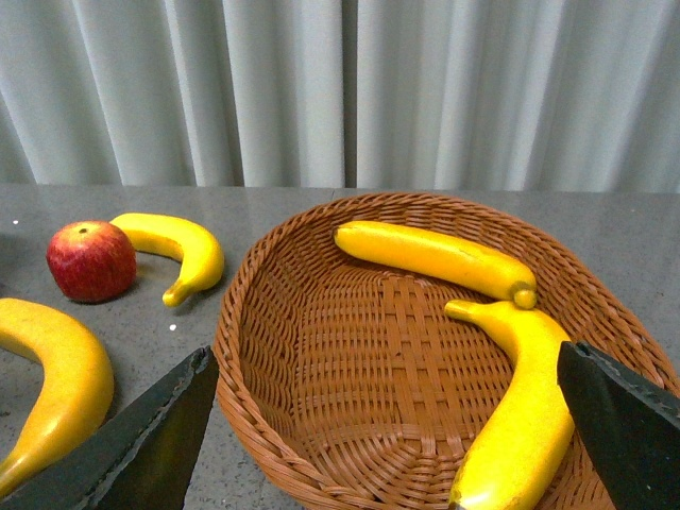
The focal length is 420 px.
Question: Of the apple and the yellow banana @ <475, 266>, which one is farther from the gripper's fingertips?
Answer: apple

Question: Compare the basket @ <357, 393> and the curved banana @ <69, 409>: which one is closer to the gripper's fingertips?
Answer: basket

